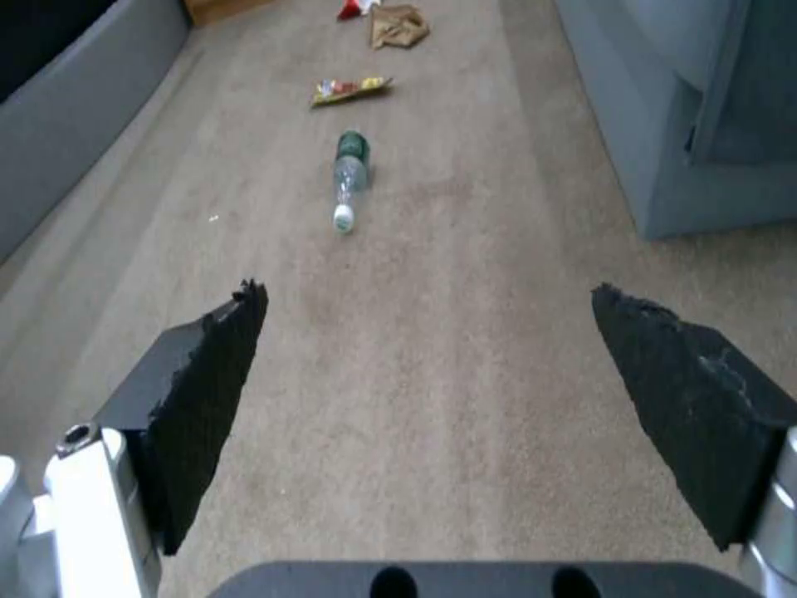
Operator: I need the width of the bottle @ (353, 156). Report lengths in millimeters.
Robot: 59 mm
